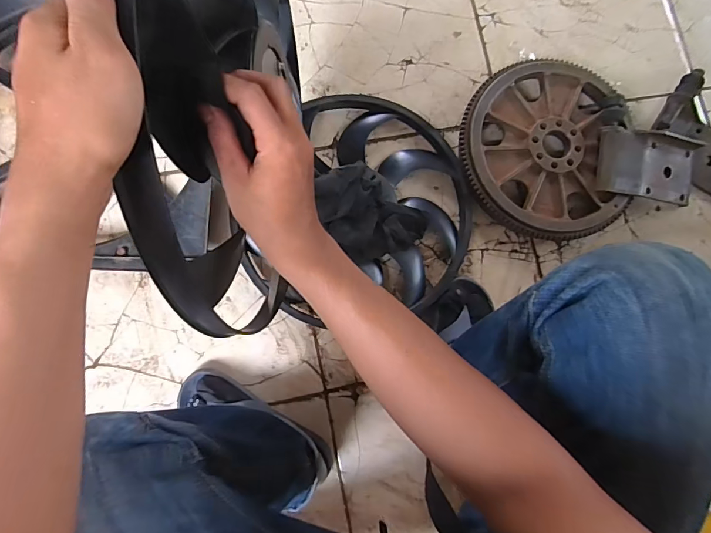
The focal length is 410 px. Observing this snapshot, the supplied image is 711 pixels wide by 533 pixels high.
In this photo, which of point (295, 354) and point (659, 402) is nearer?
point (659, 402)

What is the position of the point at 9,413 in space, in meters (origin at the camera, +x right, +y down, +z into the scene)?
(-0.146, 0.062, 0.178)

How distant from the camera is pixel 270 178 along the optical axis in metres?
0.276

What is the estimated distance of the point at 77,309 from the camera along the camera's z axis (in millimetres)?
207

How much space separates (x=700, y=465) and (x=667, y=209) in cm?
62.1

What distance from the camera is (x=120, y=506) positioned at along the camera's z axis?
9.49 inches

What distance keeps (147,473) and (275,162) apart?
21.4 centimetres

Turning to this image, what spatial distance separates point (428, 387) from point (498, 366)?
0.154 meters

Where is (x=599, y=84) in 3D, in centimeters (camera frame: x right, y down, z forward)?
(42.0, -31.4, 68.9)

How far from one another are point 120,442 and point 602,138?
0.776m

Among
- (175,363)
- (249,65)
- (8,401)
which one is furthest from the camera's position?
(175,363)

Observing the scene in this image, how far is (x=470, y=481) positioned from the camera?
0.270m

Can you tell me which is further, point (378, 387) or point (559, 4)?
point (559, 4)

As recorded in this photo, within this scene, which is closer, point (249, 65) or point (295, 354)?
point (249, 65)

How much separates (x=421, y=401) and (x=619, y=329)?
0.137m

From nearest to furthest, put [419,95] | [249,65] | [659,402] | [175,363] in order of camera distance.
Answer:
[659,402]
[249,65]
[175,363]
[419,95]

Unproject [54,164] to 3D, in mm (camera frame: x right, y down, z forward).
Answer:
(-137, -47, 187)

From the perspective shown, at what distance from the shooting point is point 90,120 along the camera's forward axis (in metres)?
0.191

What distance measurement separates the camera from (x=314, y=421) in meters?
0.669

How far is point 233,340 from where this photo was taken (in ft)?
2.197

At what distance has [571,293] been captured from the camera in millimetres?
306

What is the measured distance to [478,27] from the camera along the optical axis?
2.449 ft

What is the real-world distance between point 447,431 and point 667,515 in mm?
153
